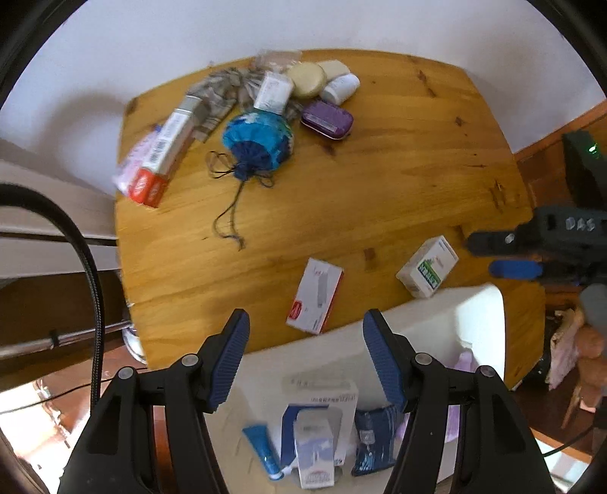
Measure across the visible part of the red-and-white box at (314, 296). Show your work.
Actual span ≈ 3.7 cm
Endpoints: (297, 290), (331, 302)
Span in pixels = √((331 − 297)² + (302 − 290)²) = 36 px
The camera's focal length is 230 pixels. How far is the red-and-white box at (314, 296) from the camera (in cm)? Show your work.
Depth = focal length × actual span / span in pixels = 230 × 3.7 / 36 = 23.6 cm
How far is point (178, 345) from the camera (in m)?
0.224
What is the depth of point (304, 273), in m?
0.236
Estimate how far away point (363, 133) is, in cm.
24.6
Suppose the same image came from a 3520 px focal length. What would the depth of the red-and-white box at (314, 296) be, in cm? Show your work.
Depth = focal length × actual span / span in pixels = 3520 × 3.7 / 36 = 361.8 cm
